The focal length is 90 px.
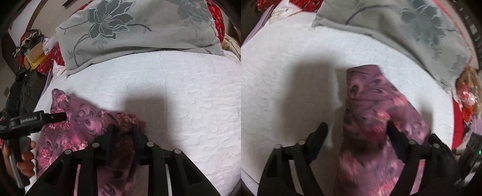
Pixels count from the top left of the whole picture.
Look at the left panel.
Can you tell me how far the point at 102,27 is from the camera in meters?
0.20

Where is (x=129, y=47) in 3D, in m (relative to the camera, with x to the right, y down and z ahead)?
(0.022, -0.156, 0.226)

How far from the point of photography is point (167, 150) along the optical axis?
69 mm

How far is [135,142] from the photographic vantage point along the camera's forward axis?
87 mm

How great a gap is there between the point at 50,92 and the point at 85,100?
34.9 centimetres

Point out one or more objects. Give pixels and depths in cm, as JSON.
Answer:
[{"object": "purple garment", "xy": [78, 125], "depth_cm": 12.9}, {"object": "white bed", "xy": [188, 105], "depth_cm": 11.6}]

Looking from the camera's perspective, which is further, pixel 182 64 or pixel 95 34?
pixel 95 34

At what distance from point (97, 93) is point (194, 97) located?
0.635 feet

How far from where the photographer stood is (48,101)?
32.0cm

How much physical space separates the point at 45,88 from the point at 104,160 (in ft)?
2.18

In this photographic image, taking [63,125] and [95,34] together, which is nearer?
[63,125]

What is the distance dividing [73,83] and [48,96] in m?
0.22

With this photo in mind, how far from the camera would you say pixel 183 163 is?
2.00 inches

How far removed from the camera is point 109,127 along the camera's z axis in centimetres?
10.9

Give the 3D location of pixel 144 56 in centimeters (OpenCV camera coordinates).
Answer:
(6.1, -12.3, 22.0)

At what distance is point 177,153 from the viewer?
62 mm

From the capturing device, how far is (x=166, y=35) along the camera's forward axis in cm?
16.6

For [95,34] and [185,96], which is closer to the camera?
[185,96]
